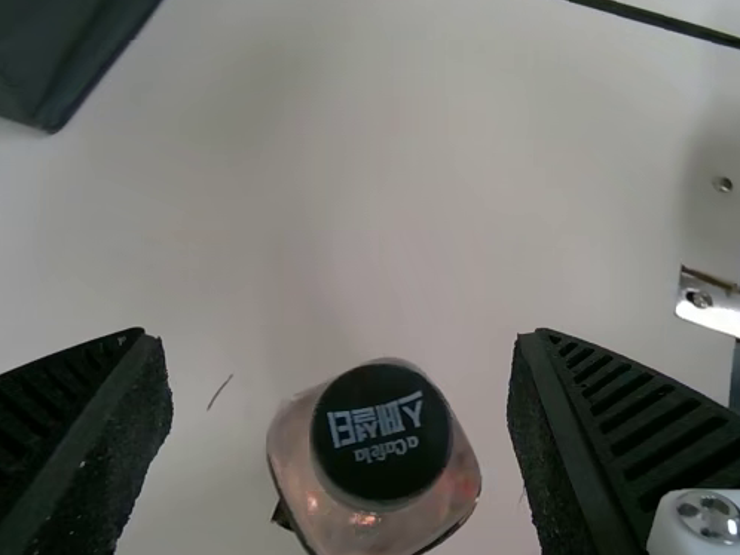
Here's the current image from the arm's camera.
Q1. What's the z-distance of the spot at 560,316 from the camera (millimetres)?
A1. Depth: 355 millimetres.

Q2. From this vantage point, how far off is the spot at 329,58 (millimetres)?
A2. 436 millimetres, roughly.

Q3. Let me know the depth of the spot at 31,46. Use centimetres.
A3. Around 36.2 centimetres.

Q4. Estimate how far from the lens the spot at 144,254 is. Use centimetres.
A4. Roughly 35.8 centimetres from the viewpoint.

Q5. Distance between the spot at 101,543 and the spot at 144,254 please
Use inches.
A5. That's roughly 11.4 inches.

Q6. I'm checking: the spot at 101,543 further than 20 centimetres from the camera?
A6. no

